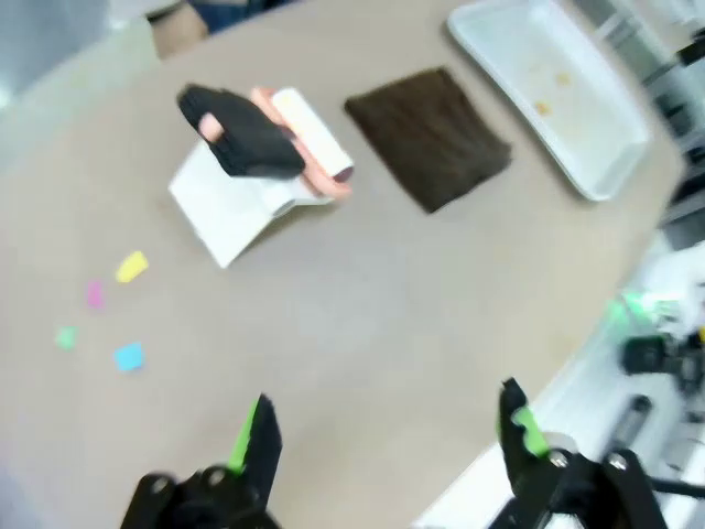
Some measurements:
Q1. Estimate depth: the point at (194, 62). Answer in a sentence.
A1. The point at (194, 62) lies at roughly 409 millimetres from the camera.

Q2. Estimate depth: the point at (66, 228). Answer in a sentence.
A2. The point at (66, 228) lies at roughly 338 millimetres from the camera.

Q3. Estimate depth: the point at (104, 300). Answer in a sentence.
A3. The point at (104, 300) lies at roughly 335 millimetres from the camera.

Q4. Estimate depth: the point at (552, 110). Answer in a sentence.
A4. The point at (552, 110) lies at roughly 533 millimetres from the camera.

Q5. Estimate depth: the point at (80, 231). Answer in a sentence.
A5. The point at (80, 231) lies at roughly 341 millimetres from the camera.

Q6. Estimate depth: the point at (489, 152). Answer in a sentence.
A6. The point at (489, 152) lies at roughly 463 millimetres from the camera.

